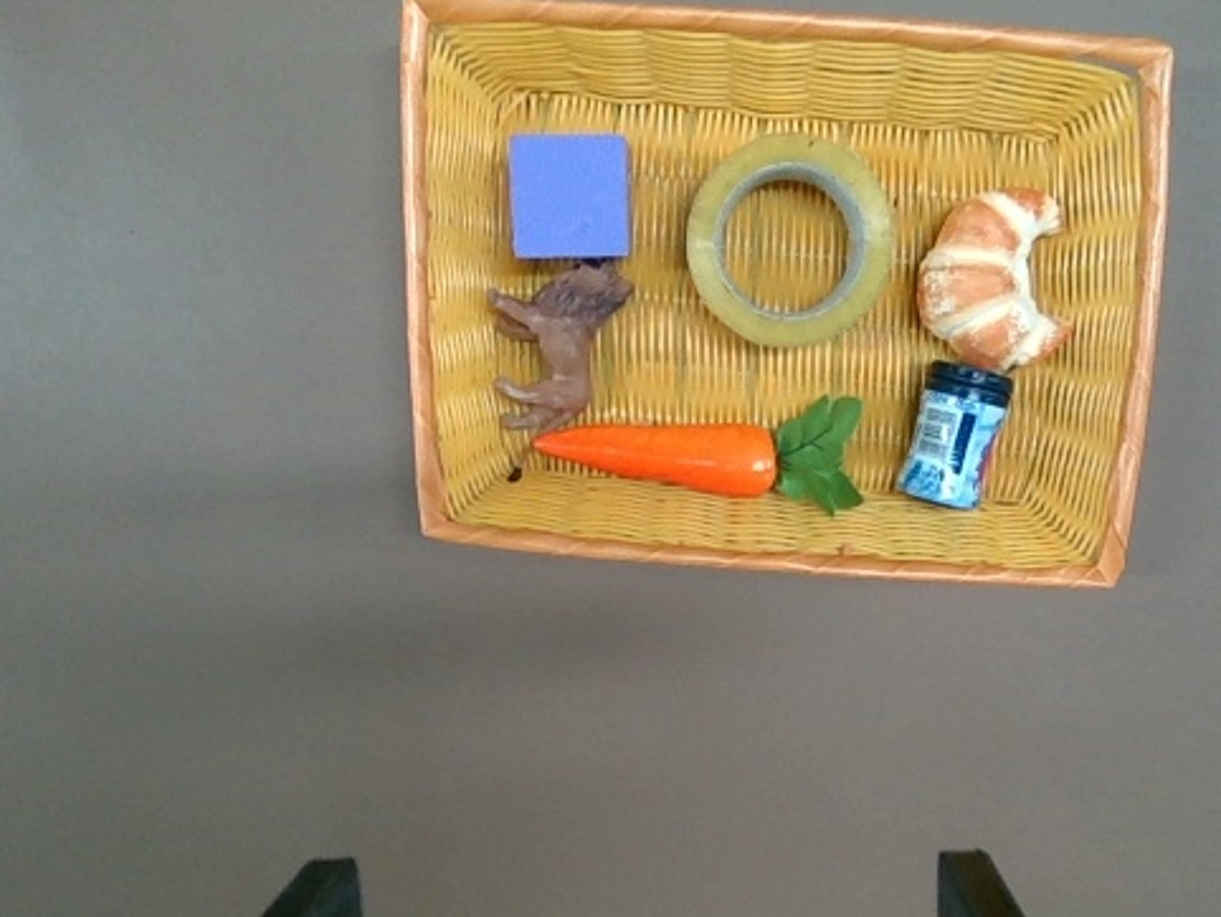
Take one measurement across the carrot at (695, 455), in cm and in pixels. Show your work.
True span ≈ 17.3 cm
Edges: (545, 455), (842, 455)
Span in pixels = 842 − 545 = 297 px
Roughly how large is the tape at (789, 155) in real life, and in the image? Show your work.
True span ≈ 10.9 cm
Edges: (789, 135), (789, 345)
Span in pixels = 345 − 135 = 210 px
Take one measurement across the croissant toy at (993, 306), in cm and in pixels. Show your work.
True span ≈ 9.6 cm
Edges: (983, 194), (999, 371)
Span in pixels = √((999 − 983)² + (371 − 194)²) = 178 px
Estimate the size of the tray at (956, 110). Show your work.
True span ≈ 39.2 cm
Edges: (408, 269), (1156, 314)
Span in pixels = √((1156 − 408)² + (314 − 269)²) = 749 px
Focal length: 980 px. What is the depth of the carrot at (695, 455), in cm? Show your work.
Depth = focal length × true span ÷ span in pixels = 980 × 17.3 ÷ 297 = 57.1 cm
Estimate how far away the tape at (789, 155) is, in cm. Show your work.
Depth = focal length × true span ÷ span in pixels = 980 × 10.9 ÷ 210 = 50.9 cm
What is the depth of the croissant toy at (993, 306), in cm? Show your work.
Depth = focal length × true span ÷ span in pixels = 980 × 9.6 ÷ 178 = 52.9 cm
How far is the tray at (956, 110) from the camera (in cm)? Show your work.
Depth = focal length × true span ÷ span in pixels = 980 × 39.2 ÷ 749 = 51.3 cm
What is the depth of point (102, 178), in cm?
57.0
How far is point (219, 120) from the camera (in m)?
0.563
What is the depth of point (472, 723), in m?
0.624
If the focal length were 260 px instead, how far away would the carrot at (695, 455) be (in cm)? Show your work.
Depth = focal length × true span ÷ span in pixels = 260 × 17.3 ÷ 297 = 15.1 cm
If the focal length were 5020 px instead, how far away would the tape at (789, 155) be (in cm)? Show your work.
Depth = focal length × true span ÷ span in pixels = 5020 × 10.9 ÷ 210 = 260.6 cm
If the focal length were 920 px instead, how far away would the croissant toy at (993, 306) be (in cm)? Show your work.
Depth = focal length × true span ÷ span in pixels = 920 × 9.6 ÷ 178 = 49.6 cm
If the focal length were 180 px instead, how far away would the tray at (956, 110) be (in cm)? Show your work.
Depth = focal length × true span ÷ span in pixels = 180 × 39.2 ÷ 749 = 9.4 cm
